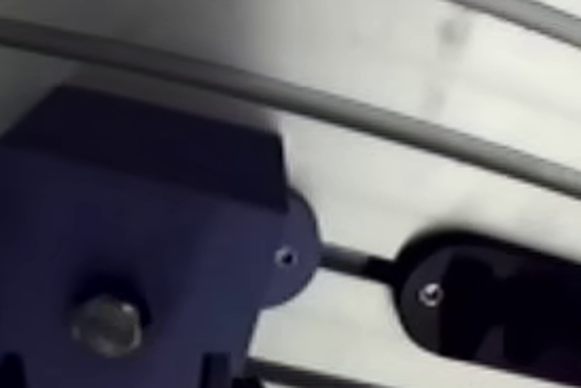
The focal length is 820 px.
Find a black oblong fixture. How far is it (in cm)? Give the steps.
Pixel: (514, 310)
Edge pixels: (506, 370), (536, 252)
Span in the image = √((536 − 506)² + (370 − 252)²) = 122 px
True span ≈ 4.2 cm
Depth = focal length × true span ÷ span in the image = 820 × 4.2 ÷ 122 = 28.2 cm
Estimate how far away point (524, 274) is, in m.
0.271
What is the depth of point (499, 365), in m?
0.275
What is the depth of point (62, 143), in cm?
20.2
